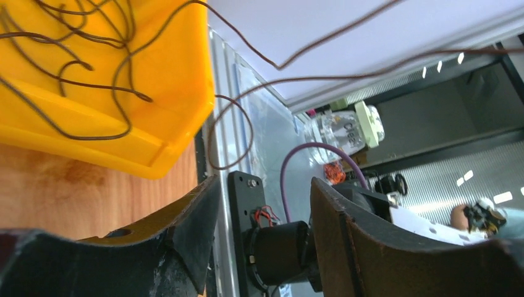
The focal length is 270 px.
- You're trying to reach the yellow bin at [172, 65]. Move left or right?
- left
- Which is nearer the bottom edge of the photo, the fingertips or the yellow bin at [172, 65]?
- the fingertips
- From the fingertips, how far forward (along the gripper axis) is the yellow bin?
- about 0.096 m
